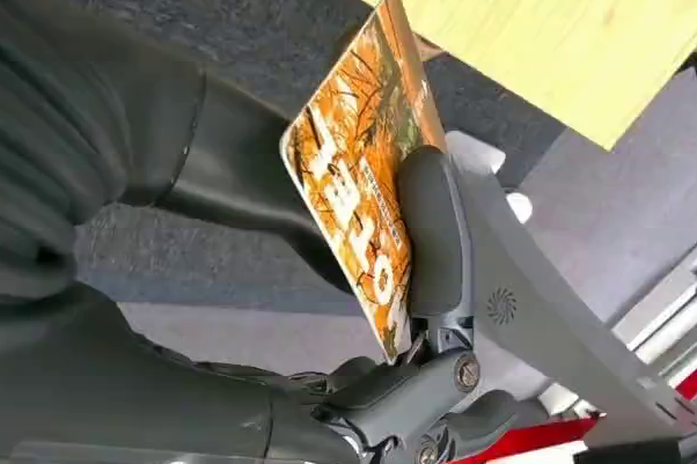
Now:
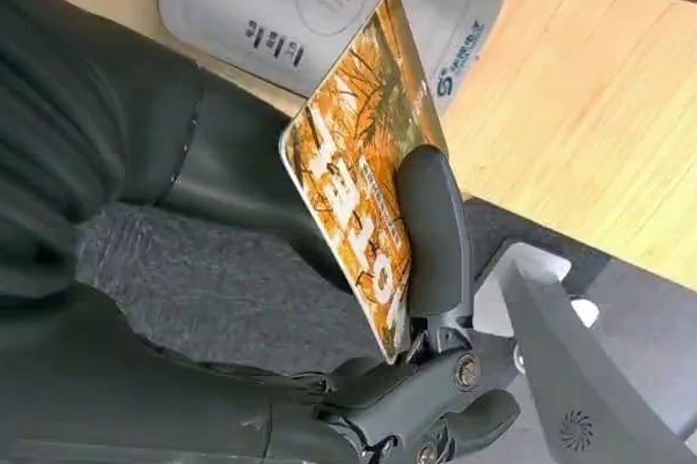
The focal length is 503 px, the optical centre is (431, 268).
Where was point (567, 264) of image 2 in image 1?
[502, 155]
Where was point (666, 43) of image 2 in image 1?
out of view
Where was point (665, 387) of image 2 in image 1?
[591, 281]
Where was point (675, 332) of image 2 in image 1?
[603, 229]
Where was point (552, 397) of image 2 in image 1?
[482, 277]
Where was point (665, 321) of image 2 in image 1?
[594, 217]
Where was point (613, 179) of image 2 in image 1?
[514, 8]
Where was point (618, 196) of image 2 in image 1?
[520, 27]
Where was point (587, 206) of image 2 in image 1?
[490, 35]
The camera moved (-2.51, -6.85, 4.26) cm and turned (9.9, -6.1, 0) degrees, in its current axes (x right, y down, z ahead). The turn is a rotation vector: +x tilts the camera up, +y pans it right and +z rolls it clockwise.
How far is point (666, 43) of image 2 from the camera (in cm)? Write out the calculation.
Same point in image 1: out of view, so can't triangulate
Estimated depth ≈ 30.9 cm
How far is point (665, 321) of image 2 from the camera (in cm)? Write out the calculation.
Same point in image 1: (594, 217)
Lens distortion: small
Corrected for the turn = (594, 217) rotated by (-9.9, 6.1, 0) degrees = (655, 304)
Shift in y = 304 − 321 = -17 px
Pixels from centre = 304 − 268 = 36 px
Depth = (focal length × move down − pixels from centre × move ahead) / shift = (503 × (-6.85) − 36 × 4.26) / (-17) = (-3445.55 − 153.36) / (-17) = -3598.91 / (-17) = 211.7 cm
